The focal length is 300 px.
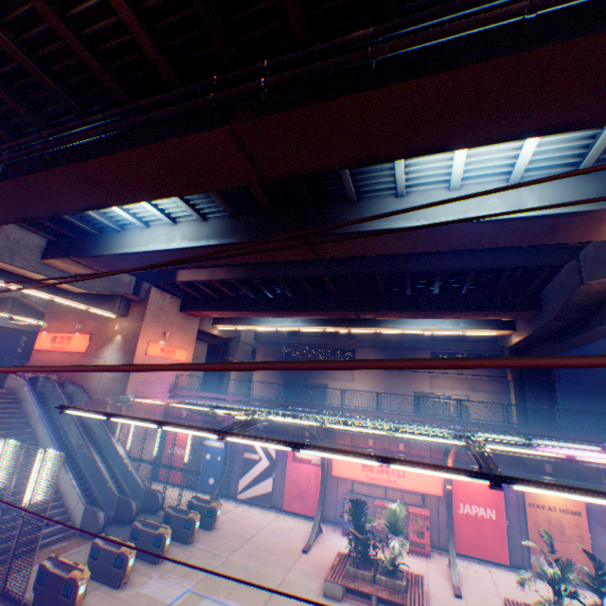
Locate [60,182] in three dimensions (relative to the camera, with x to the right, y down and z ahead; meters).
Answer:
(-8.09, -4.02, 10.09)

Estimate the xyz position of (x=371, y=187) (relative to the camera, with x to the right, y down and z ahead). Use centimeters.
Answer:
(254, -426, 1123)

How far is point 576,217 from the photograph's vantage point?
9352 mm

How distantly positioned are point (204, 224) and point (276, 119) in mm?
8208

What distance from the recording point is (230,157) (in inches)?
325

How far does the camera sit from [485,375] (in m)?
36.6

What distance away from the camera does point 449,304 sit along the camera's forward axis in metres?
20.1

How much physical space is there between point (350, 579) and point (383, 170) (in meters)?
16.3

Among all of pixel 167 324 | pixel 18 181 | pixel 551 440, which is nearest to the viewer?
pixel 18 181

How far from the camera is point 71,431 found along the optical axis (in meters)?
20.0

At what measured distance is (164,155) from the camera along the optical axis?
27.7 ft

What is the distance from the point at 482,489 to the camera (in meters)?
17.2

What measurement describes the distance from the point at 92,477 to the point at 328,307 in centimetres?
1847

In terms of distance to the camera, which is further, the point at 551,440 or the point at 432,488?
the point at 432,488

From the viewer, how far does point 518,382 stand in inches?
1024

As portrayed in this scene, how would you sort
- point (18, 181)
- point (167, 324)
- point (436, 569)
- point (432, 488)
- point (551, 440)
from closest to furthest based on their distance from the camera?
point (18, 181)
point (551, 440)
point (436, 569)
point (432, 488)
point (167, 324)

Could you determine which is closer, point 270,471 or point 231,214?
point 231,214

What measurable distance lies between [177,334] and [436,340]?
3142 cm

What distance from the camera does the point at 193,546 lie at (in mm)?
15164

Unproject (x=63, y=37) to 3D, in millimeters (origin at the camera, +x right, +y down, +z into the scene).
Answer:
(-5523, -6136, 7000)

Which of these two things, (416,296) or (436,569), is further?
(416,296)

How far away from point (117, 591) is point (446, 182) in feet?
64.0

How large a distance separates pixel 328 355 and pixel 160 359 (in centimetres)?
2514
